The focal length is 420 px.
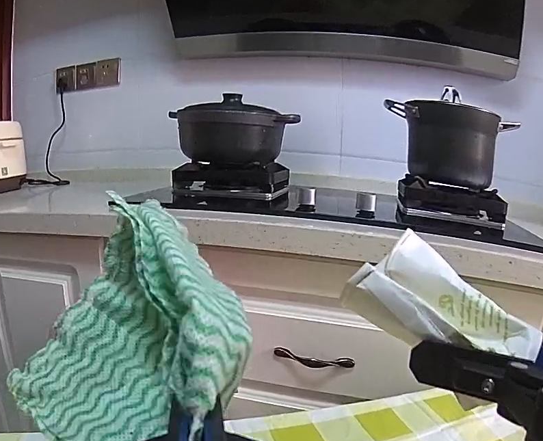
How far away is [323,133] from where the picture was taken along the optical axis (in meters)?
1.141

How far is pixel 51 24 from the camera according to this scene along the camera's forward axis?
123.8 cm

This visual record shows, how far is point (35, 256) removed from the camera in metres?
0.717

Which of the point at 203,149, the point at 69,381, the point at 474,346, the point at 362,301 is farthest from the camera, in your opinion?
the point at 203,149

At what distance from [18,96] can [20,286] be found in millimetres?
922

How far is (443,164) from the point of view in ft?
2.462

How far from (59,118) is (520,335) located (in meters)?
1.452

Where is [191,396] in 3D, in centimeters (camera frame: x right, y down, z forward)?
(-2.0, 4.5, 10.1)

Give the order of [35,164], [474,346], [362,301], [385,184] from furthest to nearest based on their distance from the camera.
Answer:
[35,164] > [385,184] > [362,301] > [474,346]

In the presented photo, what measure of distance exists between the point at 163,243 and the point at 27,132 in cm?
148.4

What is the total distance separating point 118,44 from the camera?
120.4cm

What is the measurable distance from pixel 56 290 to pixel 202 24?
2.469 ft

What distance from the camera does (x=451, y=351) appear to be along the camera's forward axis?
15.2cm

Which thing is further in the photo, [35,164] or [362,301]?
[35,164]

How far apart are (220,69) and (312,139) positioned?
32.9cm

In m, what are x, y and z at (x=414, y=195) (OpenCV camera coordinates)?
(0.267, -0.054, 0.761)

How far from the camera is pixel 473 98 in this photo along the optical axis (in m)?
1.035

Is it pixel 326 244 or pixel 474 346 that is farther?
pixel 326 244

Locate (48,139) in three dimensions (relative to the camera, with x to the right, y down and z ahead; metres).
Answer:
(-0.752, -0.313, 1.306)

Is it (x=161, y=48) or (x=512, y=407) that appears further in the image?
(x=161, y=48)

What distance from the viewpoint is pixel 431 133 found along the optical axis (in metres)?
0.753

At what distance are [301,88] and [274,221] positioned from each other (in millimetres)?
641

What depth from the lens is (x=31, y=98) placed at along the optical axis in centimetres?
129.7
